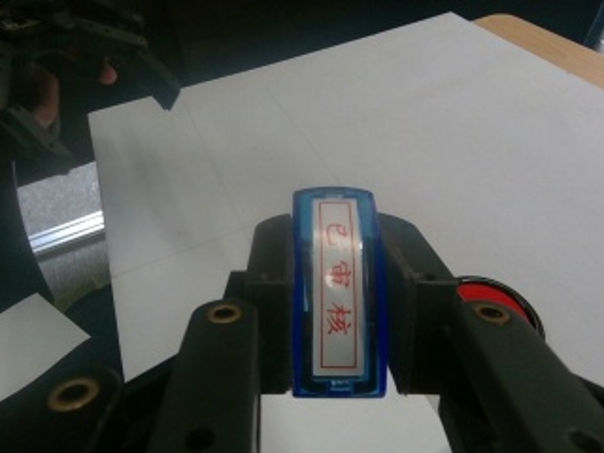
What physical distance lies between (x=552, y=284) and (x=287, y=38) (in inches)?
44.22

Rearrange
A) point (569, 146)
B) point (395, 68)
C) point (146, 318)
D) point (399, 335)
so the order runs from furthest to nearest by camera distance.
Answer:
point (395, 68)
point (569, 146)
point (146, 318)
point (399, 335)

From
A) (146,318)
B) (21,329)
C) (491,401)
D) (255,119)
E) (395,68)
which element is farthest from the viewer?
(395,68)

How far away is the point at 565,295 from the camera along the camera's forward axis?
0.267 metres

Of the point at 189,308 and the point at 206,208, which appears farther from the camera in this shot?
the point at 206,208

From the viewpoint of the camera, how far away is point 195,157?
1.302ft

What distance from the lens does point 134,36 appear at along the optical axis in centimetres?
28.4

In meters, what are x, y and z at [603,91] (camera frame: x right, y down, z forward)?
(0.303, -0.136, 0.414)

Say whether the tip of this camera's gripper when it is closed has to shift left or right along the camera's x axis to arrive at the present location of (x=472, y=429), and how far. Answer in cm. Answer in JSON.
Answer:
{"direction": "right", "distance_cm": 2.0}

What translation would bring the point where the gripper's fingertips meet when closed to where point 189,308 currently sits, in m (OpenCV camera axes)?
(-0.085, 0.051, 0.173)

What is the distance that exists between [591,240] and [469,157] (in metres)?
0.116

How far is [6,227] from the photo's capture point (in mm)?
394

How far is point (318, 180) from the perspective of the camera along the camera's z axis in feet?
1.186

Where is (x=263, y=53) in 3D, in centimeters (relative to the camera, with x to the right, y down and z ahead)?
(-11.5, -51.2, 121.0)

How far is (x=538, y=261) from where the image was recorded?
286 millimetres

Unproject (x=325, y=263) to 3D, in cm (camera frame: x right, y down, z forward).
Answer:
(0.5, 0.8, 8.8)

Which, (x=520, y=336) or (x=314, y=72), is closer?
(x=520, y=336)

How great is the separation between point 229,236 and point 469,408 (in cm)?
27.4

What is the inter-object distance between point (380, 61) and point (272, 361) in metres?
0.477

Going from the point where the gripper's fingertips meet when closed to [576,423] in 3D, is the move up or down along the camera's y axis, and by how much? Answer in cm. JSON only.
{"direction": "down", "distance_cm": 1.7}

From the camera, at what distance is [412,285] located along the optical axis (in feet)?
0.244

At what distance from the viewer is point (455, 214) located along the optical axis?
0.323 meters

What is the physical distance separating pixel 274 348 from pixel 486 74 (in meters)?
0.467

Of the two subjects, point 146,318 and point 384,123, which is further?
point 384,123

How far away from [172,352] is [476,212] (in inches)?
9.67

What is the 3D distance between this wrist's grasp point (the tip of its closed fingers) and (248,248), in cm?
21.0

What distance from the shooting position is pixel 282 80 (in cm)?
48.0
